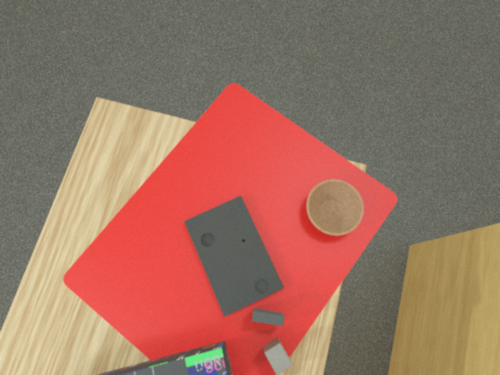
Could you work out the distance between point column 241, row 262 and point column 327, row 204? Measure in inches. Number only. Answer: 7
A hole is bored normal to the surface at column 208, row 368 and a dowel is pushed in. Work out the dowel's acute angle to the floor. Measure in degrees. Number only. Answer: 90
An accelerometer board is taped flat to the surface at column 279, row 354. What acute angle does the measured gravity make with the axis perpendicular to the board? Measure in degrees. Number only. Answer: 0
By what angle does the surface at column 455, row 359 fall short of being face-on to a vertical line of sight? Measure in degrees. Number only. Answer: 90
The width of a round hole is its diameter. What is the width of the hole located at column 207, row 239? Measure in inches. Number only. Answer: 1
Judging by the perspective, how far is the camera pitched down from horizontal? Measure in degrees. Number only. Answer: 76
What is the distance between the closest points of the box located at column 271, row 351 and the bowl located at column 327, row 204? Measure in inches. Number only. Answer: 7
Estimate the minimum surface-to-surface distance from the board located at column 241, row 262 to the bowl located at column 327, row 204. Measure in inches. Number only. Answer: 3
